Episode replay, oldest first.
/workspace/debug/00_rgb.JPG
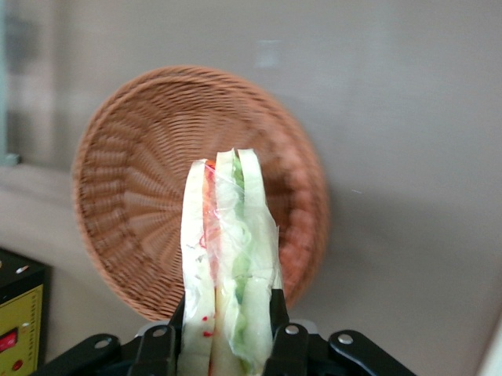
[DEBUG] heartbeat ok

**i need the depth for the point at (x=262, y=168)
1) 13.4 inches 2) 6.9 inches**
1

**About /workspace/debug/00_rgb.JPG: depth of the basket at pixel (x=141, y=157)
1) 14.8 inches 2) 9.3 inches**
1

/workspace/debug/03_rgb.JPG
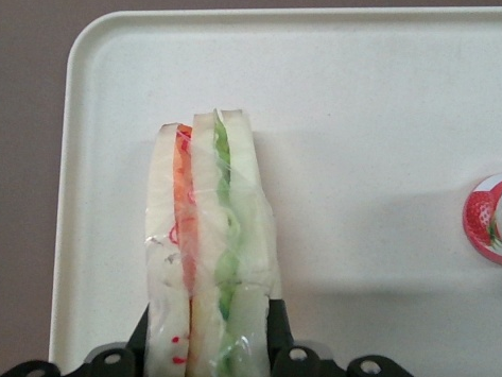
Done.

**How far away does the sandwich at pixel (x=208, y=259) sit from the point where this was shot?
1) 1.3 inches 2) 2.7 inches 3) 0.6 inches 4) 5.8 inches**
4

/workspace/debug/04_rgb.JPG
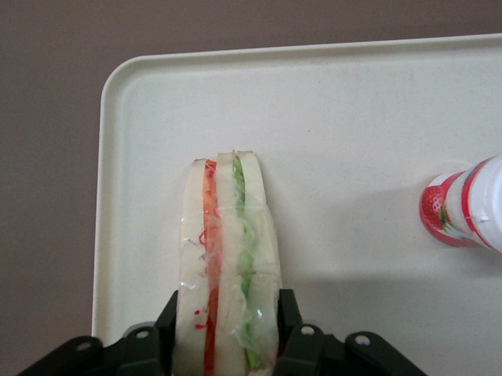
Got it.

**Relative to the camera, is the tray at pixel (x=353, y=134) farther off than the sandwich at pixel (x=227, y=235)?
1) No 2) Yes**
2

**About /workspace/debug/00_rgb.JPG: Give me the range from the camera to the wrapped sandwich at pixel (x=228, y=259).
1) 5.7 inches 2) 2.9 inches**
1

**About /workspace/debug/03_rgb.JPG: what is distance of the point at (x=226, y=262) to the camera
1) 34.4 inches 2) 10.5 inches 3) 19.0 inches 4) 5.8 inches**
4

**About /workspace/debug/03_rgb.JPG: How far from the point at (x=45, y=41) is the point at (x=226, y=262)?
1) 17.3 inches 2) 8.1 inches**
2

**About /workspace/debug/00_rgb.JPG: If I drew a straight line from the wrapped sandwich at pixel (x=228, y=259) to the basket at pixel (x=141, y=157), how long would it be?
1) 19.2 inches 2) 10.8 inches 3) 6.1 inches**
2

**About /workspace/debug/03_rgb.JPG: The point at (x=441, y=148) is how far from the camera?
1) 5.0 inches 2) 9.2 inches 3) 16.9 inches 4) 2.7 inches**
2

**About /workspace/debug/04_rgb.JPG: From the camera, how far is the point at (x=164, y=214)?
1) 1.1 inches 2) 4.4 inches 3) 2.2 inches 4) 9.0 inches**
4

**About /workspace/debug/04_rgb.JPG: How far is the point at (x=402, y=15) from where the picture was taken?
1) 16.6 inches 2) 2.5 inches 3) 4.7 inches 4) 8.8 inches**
4

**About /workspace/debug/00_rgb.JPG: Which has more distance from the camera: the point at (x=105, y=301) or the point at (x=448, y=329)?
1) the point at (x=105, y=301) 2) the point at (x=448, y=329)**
1

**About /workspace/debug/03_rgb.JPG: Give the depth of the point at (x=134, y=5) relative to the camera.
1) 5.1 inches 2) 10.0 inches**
2

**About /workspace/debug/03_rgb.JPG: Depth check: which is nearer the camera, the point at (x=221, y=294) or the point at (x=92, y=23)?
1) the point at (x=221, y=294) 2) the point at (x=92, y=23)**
1

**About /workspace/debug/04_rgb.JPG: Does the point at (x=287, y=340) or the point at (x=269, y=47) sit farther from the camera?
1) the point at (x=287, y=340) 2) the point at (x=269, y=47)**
2

